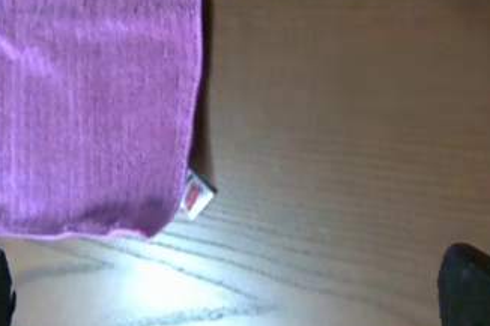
the cloth located at (14, 26) left/right of gripper:
Left
end effector to the cloth located at (14, 26) axial:
0.239 meters
